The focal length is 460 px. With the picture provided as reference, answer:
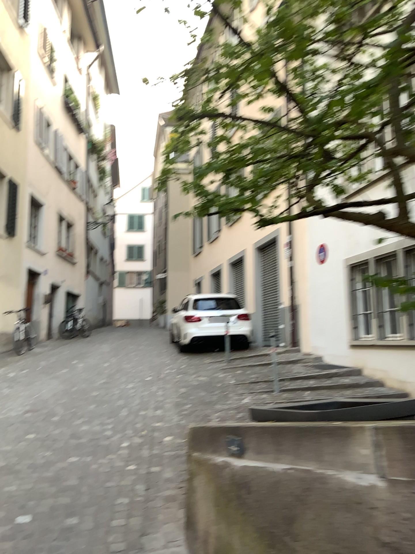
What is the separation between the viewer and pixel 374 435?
138cm

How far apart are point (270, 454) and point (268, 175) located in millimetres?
1295

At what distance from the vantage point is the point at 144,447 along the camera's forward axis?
3.98 meters

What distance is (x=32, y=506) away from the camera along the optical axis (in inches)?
116

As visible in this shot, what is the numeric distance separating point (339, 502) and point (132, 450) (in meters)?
2.77

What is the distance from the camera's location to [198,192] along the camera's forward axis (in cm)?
254

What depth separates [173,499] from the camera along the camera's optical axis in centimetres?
300

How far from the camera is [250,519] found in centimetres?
196

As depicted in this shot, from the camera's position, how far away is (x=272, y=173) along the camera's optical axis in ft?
7.49

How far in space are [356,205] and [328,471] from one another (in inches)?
56.8

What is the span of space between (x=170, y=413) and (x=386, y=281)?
3.35m

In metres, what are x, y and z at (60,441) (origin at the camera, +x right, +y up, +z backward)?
(-1.32, -1.49, -4.14)

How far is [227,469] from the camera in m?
2.15

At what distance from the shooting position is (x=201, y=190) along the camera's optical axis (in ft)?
8.20

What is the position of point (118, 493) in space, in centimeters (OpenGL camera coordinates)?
(-60, -147, -312)

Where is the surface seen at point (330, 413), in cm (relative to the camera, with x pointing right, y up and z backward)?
(59, -66, -223)
